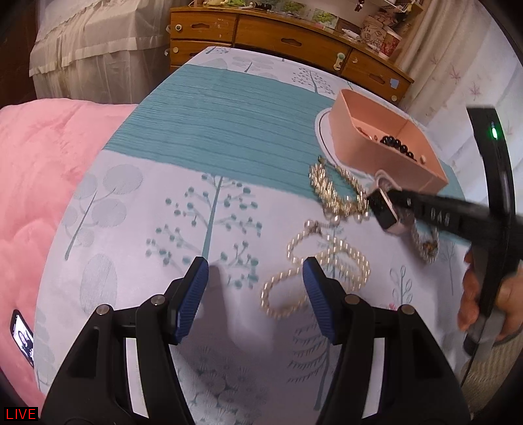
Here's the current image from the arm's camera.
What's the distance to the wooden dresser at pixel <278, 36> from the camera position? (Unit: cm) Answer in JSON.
{"answer_cm": 62.7}
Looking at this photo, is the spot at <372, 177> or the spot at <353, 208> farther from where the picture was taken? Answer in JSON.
{"answer": "spot at <372, 177>"}
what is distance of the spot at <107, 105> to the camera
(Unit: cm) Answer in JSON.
{"answer_cm": 38.8}
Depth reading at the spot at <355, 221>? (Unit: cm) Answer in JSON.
{"answer_cm": 17.5}
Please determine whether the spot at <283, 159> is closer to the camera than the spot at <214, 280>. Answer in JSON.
{"answer": false}
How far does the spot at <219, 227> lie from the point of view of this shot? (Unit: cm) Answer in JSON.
{"answer_cm": 14.8}
